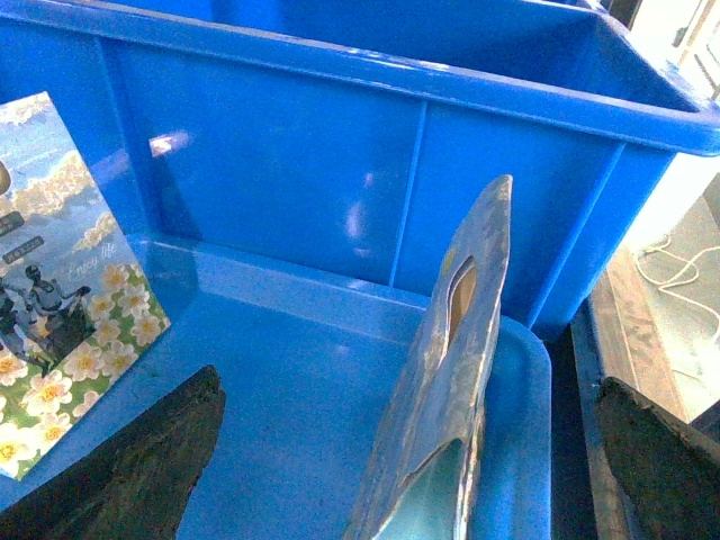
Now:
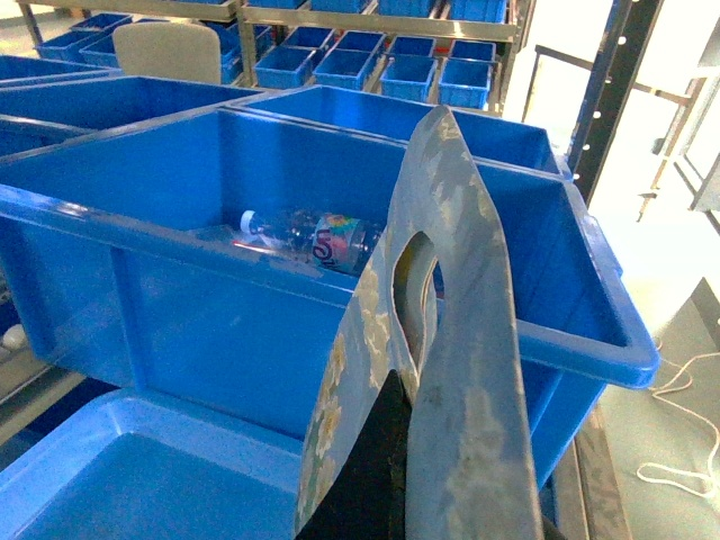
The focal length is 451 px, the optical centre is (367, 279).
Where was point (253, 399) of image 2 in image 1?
[274, 227]
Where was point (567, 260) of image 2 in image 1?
[609, 81]
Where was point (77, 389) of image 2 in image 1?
hidden
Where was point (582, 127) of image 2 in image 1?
out of view
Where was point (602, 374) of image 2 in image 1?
[672, 140]
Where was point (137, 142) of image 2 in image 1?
out of view
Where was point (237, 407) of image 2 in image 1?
[258, 239]
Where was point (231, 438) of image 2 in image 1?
[253, 271]
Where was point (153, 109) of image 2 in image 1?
out of view
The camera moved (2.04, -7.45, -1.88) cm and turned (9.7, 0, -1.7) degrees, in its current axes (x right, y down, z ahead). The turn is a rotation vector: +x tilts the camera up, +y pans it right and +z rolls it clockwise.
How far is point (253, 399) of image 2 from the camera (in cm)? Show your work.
Match in image 1: (274, 227)
Lens distortion: small
Without the rotation = (274, 227) rotated by (-9.7, 0, 1.7) degrees = (275, 301)
Shift in y = 301 - 399 = -98 px
Pixels from centre = 301 - 279 = 22 px
Depth = (focal length * move down - pixels from centre * move ahead) / shift = (451 * (-7.45) - 22 * (-1.88)) / (-98) = (-3359.95 - (-41.36)) / (-98) = -3318.59 / (-98) = 33.9 cm
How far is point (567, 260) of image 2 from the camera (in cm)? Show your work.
Match in image 1: (609, 81)
Lens distortion: small
Without the rotation = (609, 81) rotated by (-9.7, 0, 1.7) degrees = (600, 173)
Shift in y = 173 - 260 = -87 px
Pixels from centre = 173 - 279 = -106 px
Depth = (focal length * move down - pixels from centre * move ahead) / shift = (451 * (-7.45) - (-106) * (-1.88)) / (-87) = (-3359.95 - 199.28) / (-87) = -3559.23 / (-87) = 40.9 cm
